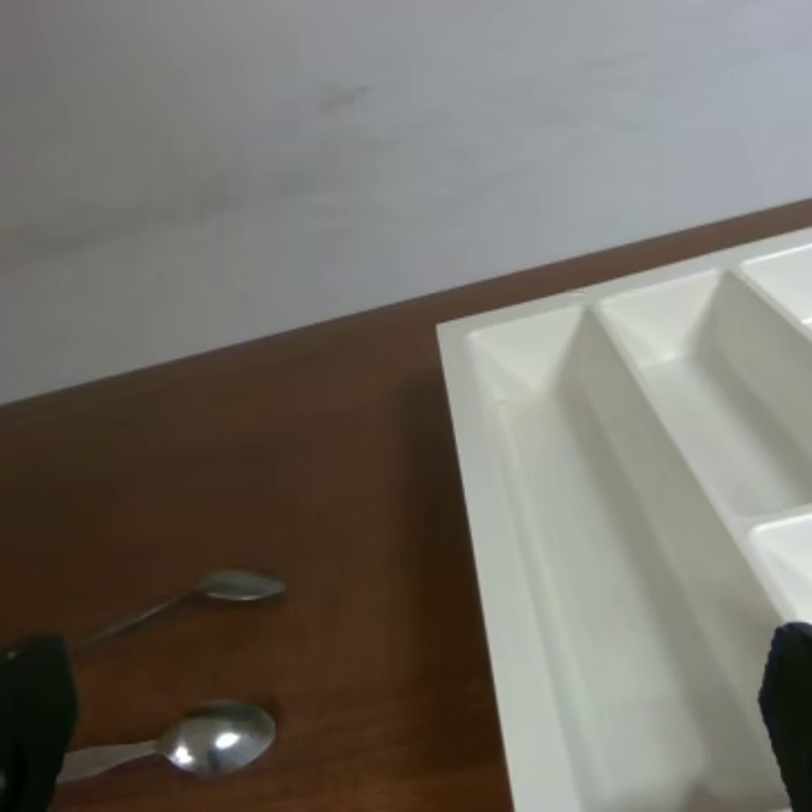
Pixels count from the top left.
| end-effector offset to the spoon at (219, 740) | 0.079 m to the left, 0.167 m down and 0.125 m forward |
| the white container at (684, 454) distance from viewpoint | 0.297 m |
| the white container left or right of hand | Right |
